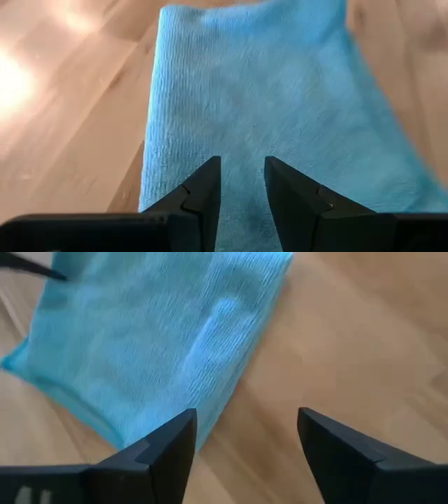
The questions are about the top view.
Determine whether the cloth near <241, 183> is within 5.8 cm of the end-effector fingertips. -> Yep.
